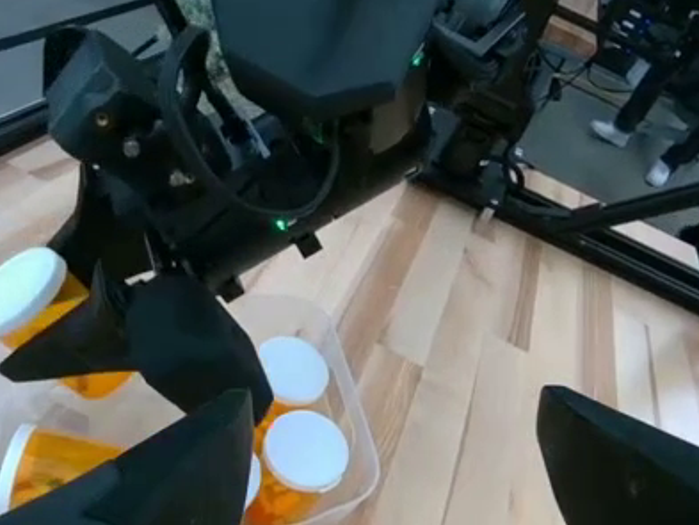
[request] Does a push to the right in the image carry the pill bottle located at (303, 444) away from or toward the white cap located at (18, 289)?
[reply] away from
[request] After rotating the image 360 degrees, is the white cap located at (18, 289) on the right or left of the pill bottle located at (303, 444)?
[reply] left
